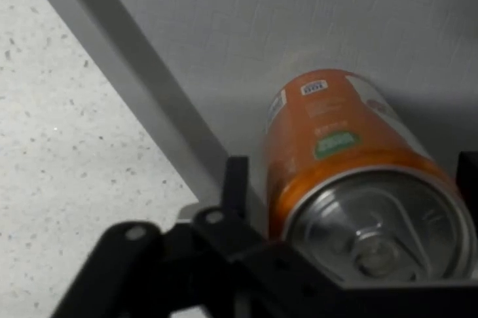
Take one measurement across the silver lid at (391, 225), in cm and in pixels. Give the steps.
Physical size ~ 5.1 cm
Edge pixels: (286, 231), (471, 222)
Apparent size = sqrt((471 - 286)**2 + (231 - 222)**2) = 185 px
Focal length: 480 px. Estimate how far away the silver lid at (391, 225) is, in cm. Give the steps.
Depth = focal length * physical size / apparent size = 480 * 5.1 / 185 = 13.2 cm
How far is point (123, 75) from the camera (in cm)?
19.9
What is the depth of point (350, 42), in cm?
21.3
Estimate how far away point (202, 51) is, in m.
0.213
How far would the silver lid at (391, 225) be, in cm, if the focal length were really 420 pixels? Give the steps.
Depth = focal length * physical size / apparent size = 420 * 5.1 / 185 = 11.6 cm
